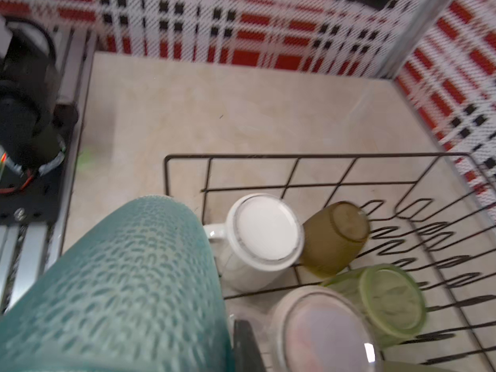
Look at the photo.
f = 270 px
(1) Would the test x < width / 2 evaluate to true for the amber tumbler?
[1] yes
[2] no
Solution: [2]
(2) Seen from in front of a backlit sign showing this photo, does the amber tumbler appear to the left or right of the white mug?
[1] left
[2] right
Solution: [2]
